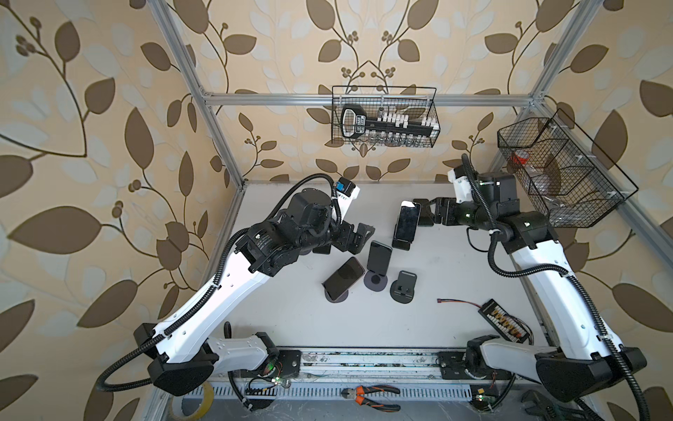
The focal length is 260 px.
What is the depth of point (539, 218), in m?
0.47
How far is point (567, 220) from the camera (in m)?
0.67
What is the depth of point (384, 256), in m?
0.80
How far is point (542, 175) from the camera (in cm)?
70.5
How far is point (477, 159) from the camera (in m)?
1.16
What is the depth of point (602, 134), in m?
0.70
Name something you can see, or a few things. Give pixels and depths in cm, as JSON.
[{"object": "silver phone at back", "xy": [406, 230], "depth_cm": 95.4}, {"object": "round black stand", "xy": [398, 291], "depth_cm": 84.5}, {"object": "black socket tool set", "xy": [355, 123], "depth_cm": 86.3}, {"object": "green phone", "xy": [380, 254], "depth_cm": 79.7}]
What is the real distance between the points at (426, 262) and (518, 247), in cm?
52.7
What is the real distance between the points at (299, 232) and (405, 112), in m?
0.74
